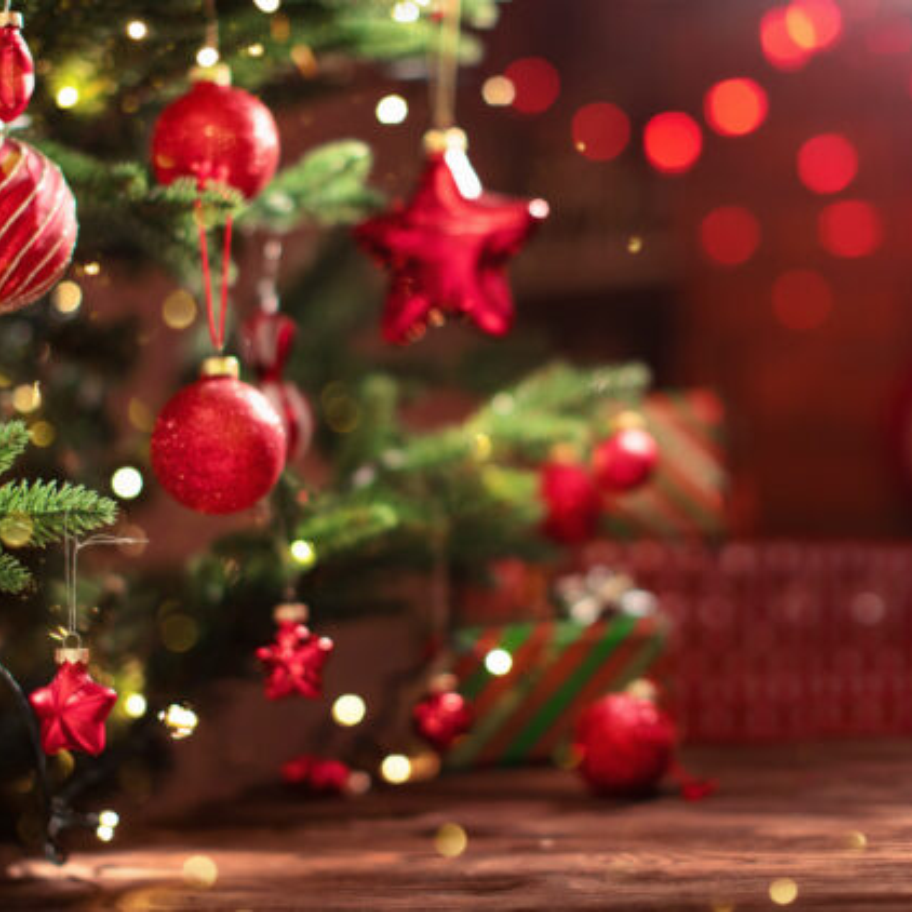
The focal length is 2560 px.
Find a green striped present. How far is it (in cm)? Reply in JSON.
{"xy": [543, 681], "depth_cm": 141.8}
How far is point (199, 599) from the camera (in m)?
1.159
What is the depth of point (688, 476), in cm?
176.9
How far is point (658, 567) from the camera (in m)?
1.759
